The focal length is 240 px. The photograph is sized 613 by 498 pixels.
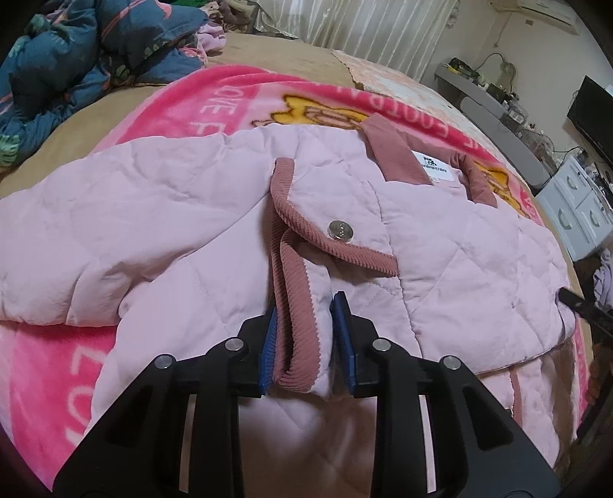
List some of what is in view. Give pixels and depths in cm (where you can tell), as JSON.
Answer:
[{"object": "cluttered grey shelf", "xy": [494, 103]}, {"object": "tan bed", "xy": [77, 126]}, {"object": "silver snap button", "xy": [340, 230], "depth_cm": 12.7}, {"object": "dark blue patterned quilt", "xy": [57, 64]}, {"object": "pale pink quilted jacket", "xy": [184, 214], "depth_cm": 12.5}]

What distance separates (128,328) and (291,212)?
0.103 meters

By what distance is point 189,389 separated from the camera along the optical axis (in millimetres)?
60

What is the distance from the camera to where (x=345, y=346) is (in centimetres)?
8.0

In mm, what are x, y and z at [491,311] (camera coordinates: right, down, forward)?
(120, 44, 113)

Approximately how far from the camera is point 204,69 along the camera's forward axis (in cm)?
31.5

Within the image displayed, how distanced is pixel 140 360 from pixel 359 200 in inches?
6.04

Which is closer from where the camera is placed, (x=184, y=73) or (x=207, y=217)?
(x=207, y=217)

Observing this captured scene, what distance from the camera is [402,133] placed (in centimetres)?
31.0

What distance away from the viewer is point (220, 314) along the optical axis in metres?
0.101

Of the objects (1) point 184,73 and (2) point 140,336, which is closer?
(2) point 140,336

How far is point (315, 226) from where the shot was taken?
0.122 meters

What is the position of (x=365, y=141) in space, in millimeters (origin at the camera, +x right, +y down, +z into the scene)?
(67, -115, 243)

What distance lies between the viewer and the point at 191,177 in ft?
0.487

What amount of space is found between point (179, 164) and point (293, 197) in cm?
9.7

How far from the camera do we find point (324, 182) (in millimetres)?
152

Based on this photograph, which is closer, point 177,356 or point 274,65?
point 177,356

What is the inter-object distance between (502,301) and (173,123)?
0.385 meters
